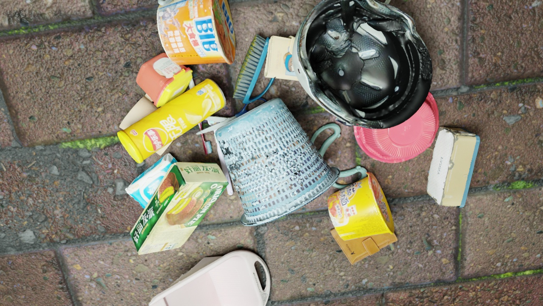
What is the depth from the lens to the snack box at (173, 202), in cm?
84.1
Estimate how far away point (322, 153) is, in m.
0.88
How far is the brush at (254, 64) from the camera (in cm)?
80.9
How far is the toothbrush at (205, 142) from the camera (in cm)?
85.7
